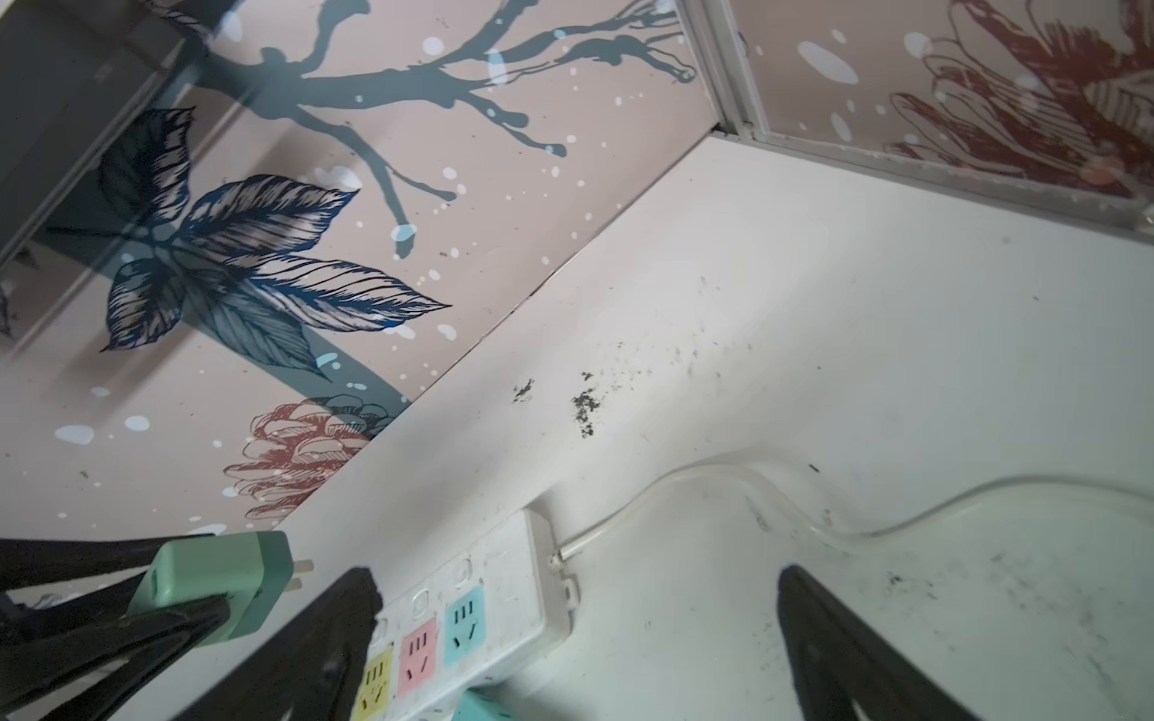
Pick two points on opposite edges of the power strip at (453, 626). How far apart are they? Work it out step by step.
Physical span ≈ 8.9 cm
Endpoints: (422, 581), (495, 684)
Span in pixels = √((495 - 422)² + (684 - 581)²) = 126 px
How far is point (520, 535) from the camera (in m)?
0.274
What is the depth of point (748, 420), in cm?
25.8
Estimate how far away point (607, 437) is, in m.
0.319
